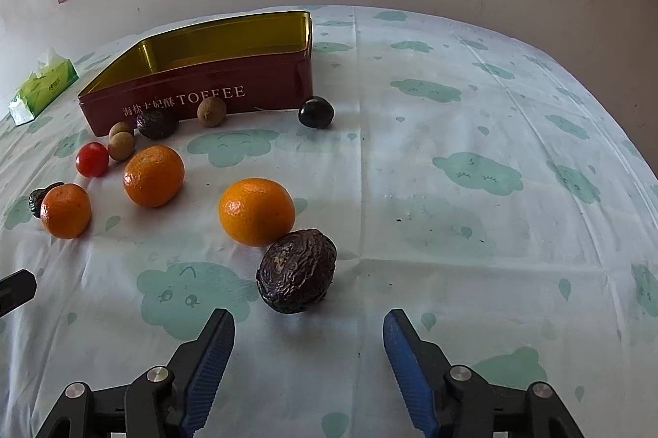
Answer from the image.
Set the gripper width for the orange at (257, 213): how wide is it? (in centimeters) That'd be about 3.7 centimeters.
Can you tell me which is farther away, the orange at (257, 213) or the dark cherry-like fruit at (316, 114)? My answer is the dark cherry-like fruit.
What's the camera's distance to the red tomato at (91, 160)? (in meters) Roughly 0.191 meters from the viewpoint.
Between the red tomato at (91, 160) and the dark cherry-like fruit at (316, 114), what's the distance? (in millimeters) I'd say 184 millimeters.
